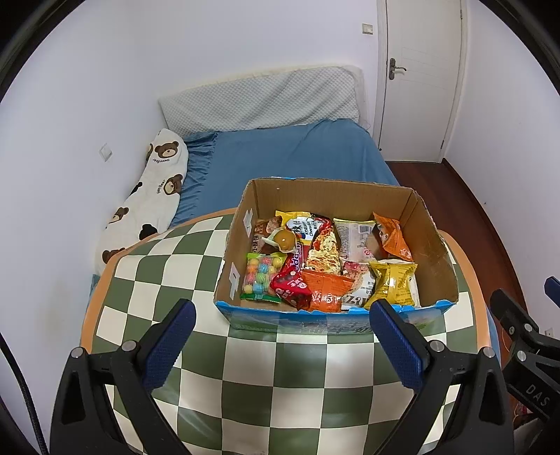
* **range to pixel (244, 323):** 0.28 meters
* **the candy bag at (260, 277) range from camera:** 0.34 meters
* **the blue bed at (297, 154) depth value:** 1.18 meters
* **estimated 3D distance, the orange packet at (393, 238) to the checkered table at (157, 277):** 0.47 meters
